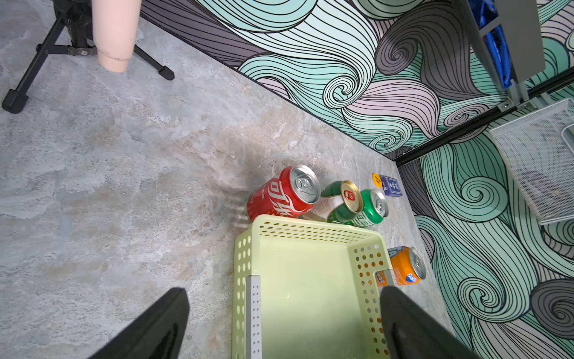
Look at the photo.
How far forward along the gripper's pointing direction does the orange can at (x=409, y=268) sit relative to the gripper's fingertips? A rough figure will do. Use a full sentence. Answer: In the pointing direction, the distance still to close between the jaws and the orange can at (x=409, y=268) is 8 in.
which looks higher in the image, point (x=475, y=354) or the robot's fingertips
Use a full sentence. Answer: The robot's fingertips are higher in the image.
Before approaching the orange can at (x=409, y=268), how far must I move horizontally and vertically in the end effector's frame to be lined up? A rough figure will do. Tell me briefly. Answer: Move 9 in to the right and 8 in down.
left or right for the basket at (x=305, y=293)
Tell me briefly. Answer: Measured against the claw, the basket at (x=305, y=293) lies right.
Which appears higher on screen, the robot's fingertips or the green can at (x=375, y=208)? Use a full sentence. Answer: The green can at (x=375, y=208) is higher in the photo.
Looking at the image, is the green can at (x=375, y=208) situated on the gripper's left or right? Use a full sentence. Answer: With the gripper as reference, the green can at (x=375, y=208) sits to the right.
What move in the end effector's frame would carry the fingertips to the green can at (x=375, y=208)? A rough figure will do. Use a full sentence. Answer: It's 7 in to the right, 4 in down and 9 in forward in the gripper's frame.
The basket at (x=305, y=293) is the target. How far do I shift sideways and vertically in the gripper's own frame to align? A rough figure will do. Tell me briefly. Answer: You'd move 2 in to the right and 9 in down.
